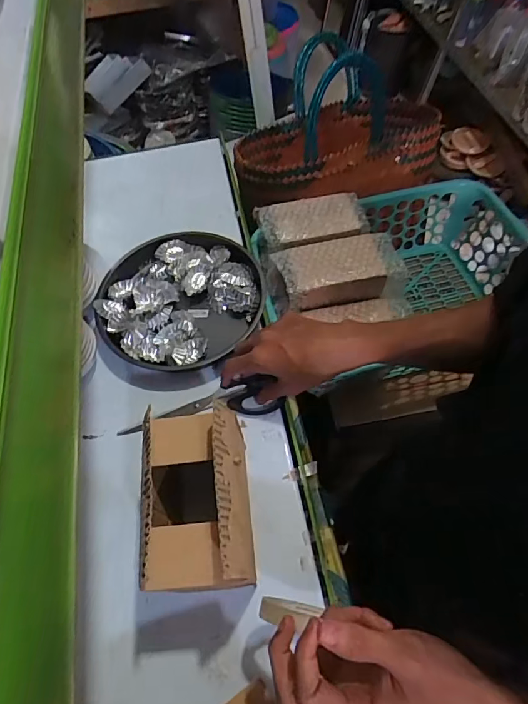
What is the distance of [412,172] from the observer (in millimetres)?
794

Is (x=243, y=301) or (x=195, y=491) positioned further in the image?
(x=243, y=301)

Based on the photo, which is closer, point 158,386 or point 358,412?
point 158,386

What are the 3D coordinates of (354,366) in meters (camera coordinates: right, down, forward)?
(0.090, 0.014, 0.421)

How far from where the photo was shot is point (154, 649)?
0.389 m

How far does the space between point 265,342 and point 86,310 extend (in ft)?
0.892

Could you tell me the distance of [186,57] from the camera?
5.994ft

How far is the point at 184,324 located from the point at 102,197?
1.041ft

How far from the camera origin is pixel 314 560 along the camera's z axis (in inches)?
16.38

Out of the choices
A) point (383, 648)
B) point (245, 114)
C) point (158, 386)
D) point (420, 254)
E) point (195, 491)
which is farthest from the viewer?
point (245, 114)

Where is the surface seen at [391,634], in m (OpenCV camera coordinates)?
(0.078, 0.172, 0.257)

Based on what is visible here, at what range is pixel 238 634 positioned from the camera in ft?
1.271

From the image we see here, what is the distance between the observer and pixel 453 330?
448mm

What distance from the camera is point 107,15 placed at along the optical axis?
1.704 metres

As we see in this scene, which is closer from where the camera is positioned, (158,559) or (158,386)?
(158,559)

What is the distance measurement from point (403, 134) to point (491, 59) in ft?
4.461

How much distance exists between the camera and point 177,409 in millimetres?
499

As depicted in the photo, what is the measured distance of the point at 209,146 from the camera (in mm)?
739

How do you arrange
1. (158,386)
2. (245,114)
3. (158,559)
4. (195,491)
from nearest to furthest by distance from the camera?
(158,559) → (195,491) → (158,386) → (245,114)

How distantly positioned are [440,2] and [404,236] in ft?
6.770

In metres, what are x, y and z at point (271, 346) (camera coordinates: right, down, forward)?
(0.008, -0.005, 0.433)

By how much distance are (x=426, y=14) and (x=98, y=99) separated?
1645 millimetres

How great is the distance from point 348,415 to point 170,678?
44.1 centimetres
